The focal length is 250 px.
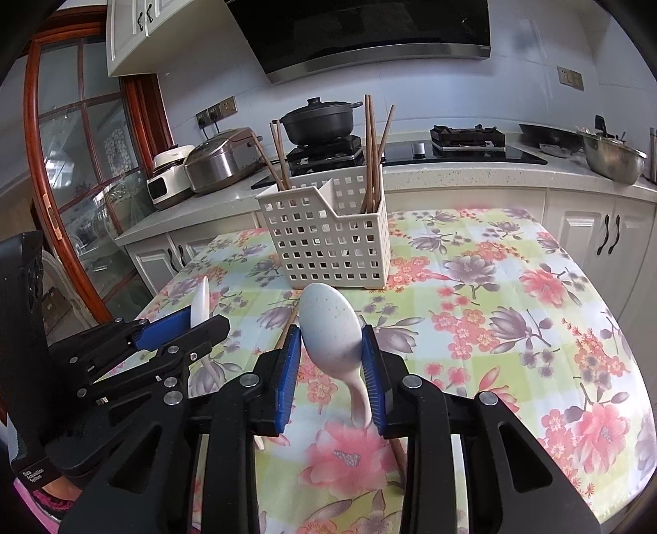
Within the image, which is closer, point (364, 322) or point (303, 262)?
point (364, 322)

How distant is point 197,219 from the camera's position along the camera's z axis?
2.182ft

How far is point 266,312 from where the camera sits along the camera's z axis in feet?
1.132

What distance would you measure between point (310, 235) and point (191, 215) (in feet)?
1.761

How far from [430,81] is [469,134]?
0.423 meters

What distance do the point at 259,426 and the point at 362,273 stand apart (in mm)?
272

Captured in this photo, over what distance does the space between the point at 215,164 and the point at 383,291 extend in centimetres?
78.8

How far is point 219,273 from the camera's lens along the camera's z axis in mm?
487

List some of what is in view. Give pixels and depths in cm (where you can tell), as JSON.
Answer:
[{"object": "glass door", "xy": [74, 164]}, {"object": "floral tablecloth", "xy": [513, 296], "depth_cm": 25.9}, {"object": "white perforated utensil basket", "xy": [329, 242], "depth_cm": 31.4}]

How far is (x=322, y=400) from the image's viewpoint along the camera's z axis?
0.711 feet

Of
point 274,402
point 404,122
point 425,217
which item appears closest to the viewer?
point 274,402

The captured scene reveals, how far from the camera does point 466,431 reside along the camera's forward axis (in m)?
0.062

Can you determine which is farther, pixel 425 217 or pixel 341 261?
pixel 425 217

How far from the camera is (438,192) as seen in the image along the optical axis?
0.488 m

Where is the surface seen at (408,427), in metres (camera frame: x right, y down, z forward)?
(0.024, 0.047, 0.064)

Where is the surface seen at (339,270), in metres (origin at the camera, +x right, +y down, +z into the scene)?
(0.013, -0.001, 0.333)

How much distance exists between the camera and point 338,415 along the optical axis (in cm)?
20.0

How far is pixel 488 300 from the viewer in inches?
10.51
